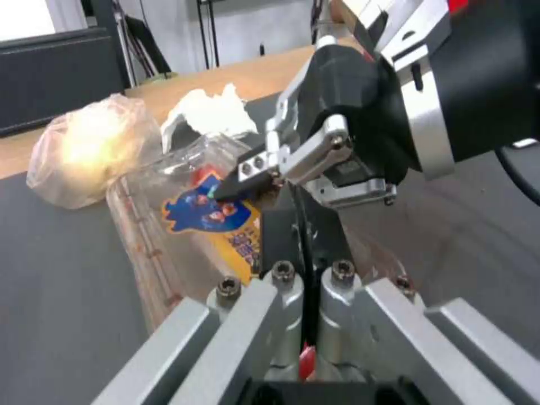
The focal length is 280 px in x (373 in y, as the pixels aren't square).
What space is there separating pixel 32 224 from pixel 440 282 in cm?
33.4

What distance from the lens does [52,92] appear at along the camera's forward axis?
1.445 ft

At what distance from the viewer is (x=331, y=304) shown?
0.086 metres

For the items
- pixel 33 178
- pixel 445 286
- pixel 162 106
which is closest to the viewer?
pixel 445 286

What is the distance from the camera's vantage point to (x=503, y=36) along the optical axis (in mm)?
95

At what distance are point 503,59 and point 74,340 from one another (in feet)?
0.759

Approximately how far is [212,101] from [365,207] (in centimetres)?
21.1

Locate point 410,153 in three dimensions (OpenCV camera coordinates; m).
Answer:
(0.065, -0.017, 0.125)

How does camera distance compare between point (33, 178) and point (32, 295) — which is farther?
point (33, 178)

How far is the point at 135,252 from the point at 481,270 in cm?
24.5

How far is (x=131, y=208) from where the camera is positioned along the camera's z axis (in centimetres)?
24.5

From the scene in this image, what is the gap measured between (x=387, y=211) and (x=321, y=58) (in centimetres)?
14.0

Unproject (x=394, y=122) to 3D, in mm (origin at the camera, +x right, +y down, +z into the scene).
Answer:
(54, -26, 117)

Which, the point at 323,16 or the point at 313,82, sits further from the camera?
the point at 323,16

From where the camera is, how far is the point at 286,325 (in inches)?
3.42

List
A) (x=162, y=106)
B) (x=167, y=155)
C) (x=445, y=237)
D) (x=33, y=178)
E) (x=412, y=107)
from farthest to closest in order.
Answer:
(x=162, y=106), (x=167, y=155), (x=33, y=178), (x=445, y=237), (x=412, y=107)

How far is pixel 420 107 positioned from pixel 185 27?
10.047 ft

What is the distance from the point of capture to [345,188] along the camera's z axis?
0.166m

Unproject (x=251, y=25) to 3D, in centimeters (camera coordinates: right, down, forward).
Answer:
(-19.3, -147.3, 300.7)

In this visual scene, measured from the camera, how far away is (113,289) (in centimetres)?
18.7

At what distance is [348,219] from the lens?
0.713ft

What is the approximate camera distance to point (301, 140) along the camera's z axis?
0.131 metres

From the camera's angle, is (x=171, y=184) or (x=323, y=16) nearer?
(x=171, y=184)
